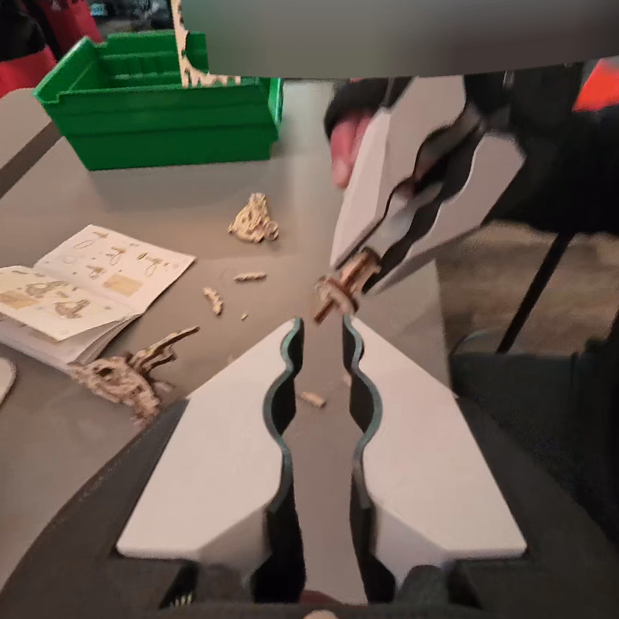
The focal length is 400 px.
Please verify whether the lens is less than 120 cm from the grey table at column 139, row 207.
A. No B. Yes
B
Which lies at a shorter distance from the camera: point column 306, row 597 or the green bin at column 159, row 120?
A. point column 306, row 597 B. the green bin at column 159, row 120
A
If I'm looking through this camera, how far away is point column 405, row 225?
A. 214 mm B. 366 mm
A
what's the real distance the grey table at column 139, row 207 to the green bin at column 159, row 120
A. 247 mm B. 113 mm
B
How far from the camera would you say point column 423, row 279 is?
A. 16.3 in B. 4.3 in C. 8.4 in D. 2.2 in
A
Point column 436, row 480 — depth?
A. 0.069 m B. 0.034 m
A
